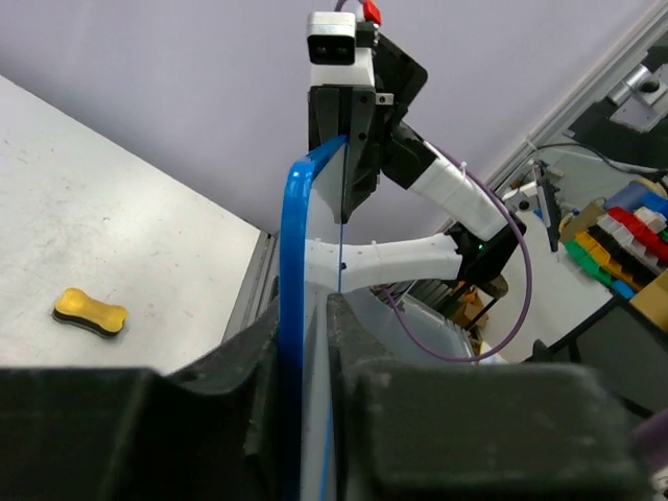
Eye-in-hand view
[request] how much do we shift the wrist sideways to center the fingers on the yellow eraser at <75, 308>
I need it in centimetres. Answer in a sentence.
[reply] Compared with the fingertips, the yellow eraser at <75, 308> sits off to the side by 27.5 cm to the left.
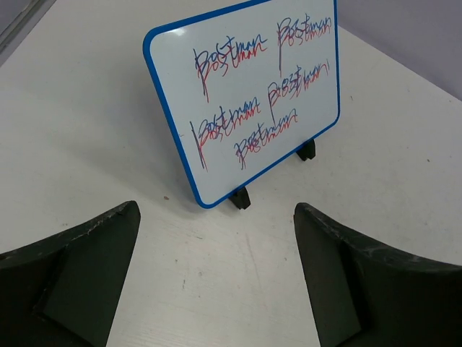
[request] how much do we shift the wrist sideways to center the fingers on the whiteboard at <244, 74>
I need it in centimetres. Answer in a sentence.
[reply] Compared with the fingertips, the whiteboard at <244, 74> sits off to the side by 2.6 cm to the right.
